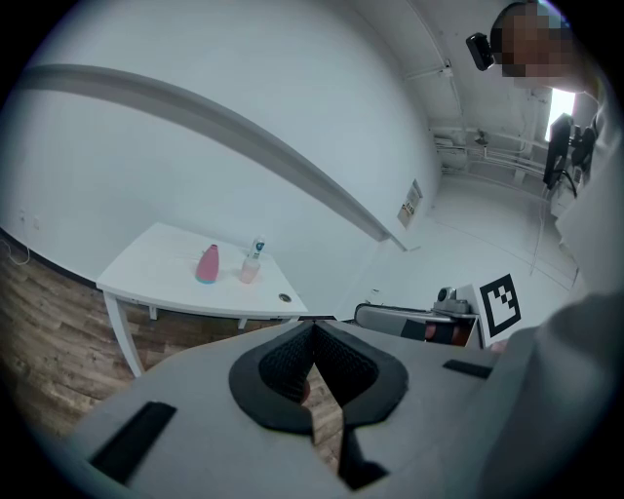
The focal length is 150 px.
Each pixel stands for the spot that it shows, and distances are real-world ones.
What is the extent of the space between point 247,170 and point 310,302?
1.47 metres

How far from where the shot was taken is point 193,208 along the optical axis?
75.9 cm

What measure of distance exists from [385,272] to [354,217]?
1210 millimetres

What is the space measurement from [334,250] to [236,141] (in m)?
1.26

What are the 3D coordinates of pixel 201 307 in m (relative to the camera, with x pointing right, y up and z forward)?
(-0.370, -0.189, 0.398)

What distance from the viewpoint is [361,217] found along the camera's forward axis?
153.3 cm

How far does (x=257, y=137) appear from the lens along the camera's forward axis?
0.78m

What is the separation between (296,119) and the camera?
2.340 ft

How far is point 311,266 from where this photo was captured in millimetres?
1451

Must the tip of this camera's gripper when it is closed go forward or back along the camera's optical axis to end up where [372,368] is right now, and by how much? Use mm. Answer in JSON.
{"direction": "back", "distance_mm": 55}

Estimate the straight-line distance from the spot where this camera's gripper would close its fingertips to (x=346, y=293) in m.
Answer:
2.01

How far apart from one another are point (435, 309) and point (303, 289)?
56.97 inches

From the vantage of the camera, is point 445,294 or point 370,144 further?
point 370,144

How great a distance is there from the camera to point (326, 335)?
94 millimetres

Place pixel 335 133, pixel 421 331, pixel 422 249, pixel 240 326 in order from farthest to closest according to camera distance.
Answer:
1. pixel 422 249
2. pixel 240 326
3. pixel 335 133
4. pixel 421 331

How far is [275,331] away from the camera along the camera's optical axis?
93 millimetres

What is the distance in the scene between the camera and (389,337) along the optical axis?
75 millimetres

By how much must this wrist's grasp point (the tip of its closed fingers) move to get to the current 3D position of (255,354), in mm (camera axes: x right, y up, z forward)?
(-37, 1, -48)

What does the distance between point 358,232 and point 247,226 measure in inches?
45.20

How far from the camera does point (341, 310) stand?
205.8 cm

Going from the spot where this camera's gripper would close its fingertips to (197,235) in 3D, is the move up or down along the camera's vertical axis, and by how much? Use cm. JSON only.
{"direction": "up", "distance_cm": 14.5}

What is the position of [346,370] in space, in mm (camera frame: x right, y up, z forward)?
(19, -70, 71)

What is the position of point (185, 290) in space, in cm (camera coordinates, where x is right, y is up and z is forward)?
(-44.0, -14.1, 40.3)

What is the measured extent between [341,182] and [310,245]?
600 mm

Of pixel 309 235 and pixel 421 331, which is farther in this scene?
pixel 309 235

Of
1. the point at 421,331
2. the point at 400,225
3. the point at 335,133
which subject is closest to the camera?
the point at 421,331

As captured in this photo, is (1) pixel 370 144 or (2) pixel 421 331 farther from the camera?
(1) pixel 370 144
